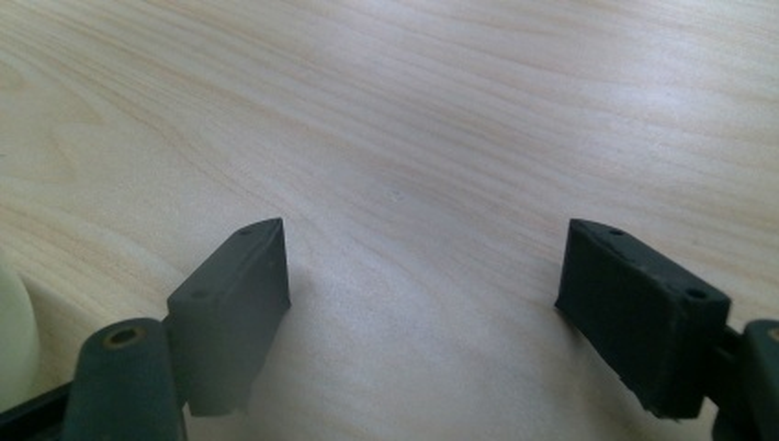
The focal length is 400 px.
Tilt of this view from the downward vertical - 30 degrees
